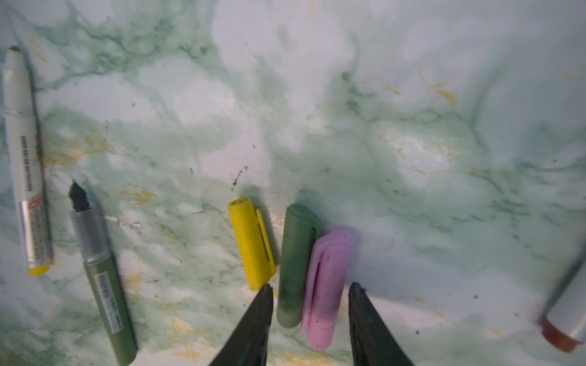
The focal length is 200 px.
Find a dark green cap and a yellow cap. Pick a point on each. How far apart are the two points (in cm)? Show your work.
Dark green cap: pixel (296, 263), depth ≈ 9.2 cm
Yellow cap: pixel (252, 244), depth ≈ 9.4 cm
Offset in the image plane ≈ 2.2 cm
Depth offset = 9.4 − 9.2 = 0.2 cm
Total distance = √(offset in the image plane² + depth offset²) = √(2.2² + 0.2²) = 2.2 cm
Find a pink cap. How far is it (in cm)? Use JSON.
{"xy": [327, 285], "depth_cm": 9.0}
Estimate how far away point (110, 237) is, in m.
0.124
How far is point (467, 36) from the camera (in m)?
0.069
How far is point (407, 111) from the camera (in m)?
0.078
